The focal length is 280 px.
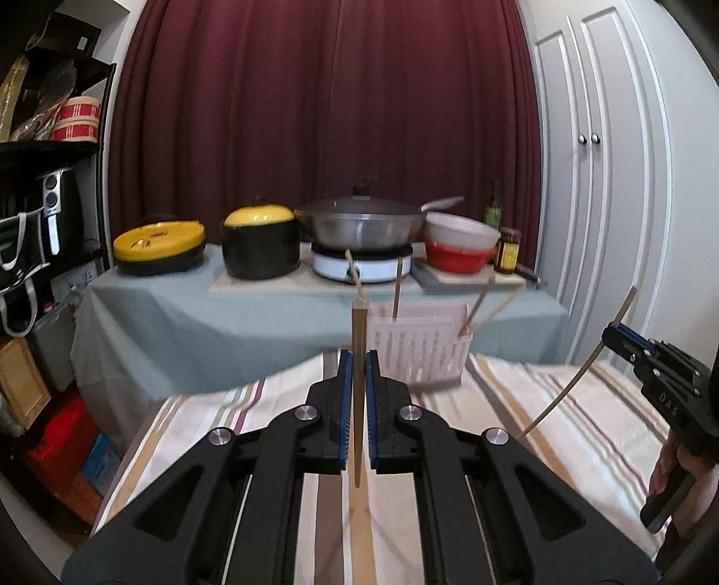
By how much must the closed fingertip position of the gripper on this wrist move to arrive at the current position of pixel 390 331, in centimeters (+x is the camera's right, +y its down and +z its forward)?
(4.7, 2.5, 28.3)

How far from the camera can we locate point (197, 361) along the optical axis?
54.2 cm

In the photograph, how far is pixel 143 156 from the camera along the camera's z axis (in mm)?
748

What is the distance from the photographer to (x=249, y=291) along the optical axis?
1.957ft

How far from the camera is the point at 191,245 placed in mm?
627

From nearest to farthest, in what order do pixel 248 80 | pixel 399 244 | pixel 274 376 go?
1. pixel 274 376
2. pixel 399 244
3. pixel 248 80

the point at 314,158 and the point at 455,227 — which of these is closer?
the point at 455,227

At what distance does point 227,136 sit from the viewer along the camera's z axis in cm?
84.2

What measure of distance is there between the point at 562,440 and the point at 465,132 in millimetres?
1071

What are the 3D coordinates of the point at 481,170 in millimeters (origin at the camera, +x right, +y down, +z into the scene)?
(495, -487, 966)

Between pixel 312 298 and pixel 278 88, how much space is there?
800mm

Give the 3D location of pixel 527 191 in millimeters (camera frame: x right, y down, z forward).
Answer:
(619, -367, 838)

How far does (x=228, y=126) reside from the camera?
32.51 inches

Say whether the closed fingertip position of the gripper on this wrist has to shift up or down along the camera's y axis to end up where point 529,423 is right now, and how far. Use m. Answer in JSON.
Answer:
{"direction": "down", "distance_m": 0.186}

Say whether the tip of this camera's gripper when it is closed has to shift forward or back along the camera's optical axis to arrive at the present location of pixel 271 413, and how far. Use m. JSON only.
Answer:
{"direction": "forward", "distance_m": 0.268}

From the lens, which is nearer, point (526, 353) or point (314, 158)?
point (526, 353)

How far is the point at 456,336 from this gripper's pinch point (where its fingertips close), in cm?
34.3

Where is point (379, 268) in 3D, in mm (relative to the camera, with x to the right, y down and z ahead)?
(44, -49, 601)

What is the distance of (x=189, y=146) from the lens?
802 millimetres

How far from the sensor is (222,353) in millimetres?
535

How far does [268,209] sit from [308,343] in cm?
34.0

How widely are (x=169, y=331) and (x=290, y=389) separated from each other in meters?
0.320

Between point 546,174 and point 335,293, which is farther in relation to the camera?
point 546,174

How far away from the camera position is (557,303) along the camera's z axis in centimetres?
63.1

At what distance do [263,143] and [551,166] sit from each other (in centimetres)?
113.2

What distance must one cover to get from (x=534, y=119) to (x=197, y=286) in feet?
4.092

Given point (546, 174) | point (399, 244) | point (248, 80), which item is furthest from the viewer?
point (546, 174)
